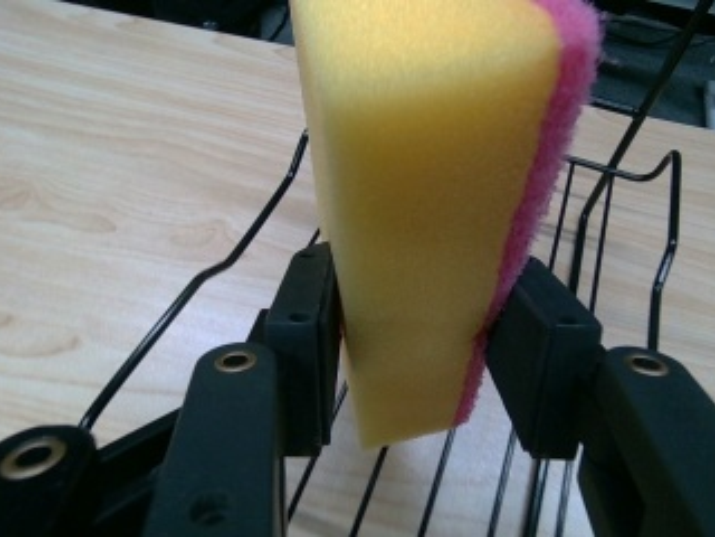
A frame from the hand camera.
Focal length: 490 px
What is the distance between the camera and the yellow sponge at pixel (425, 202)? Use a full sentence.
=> In camera coordinates, the yellow sponge at pixel (425, 202) has a depth of 57 mm.
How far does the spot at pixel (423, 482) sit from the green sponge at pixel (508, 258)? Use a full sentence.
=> I can't see the green sponge here.
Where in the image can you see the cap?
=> No cap in view, so I can't say.
